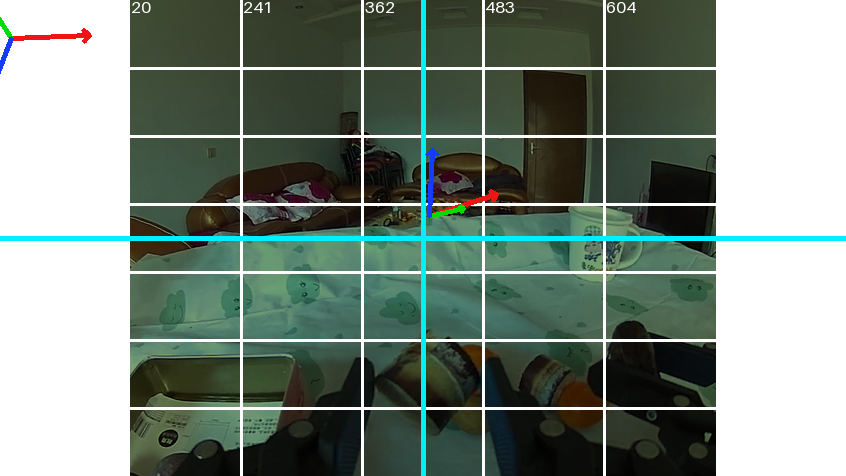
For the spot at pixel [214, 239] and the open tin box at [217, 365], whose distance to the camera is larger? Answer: Farther: the spot at pixel [214, 239]
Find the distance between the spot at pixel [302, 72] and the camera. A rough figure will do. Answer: 3.6 m.
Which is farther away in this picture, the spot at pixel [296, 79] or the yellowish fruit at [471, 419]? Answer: The spot at pixel [296, 79] is farther.
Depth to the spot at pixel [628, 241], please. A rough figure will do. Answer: The spot at pixel [628, 241] sits about 0.4 m away.
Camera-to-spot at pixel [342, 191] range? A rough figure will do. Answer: 3.6 m, roughly.
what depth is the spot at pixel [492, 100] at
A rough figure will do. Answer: I'd say 4.1 m.
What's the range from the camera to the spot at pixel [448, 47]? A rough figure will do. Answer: I'd say 4.1 m.
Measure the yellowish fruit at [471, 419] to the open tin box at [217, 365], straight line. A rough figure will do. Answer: The distance is about 0.2 m.
